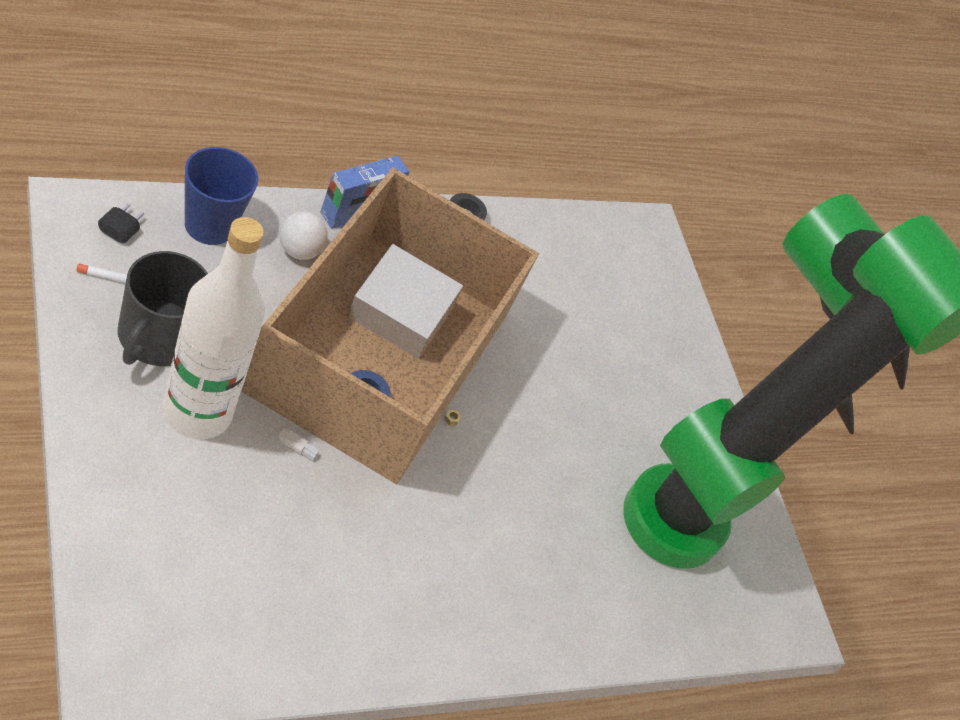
For this image, determine the depth of the bottle seen at column 216, row 340. Give it in centimeters. Number only.
137
Quick one: the spot at column 365, row 97 or the ball seen at column 303, row 235, which is farther out from the camera?
spot at column 365, row 97
210 cm: is the box seen at column 405, row 301 farther than that from the camera? Write 1 for yes and 0 for no.
0
From this vantage point, how far off is the spot at column 144, row 98 (centimeters)? Number only.
306
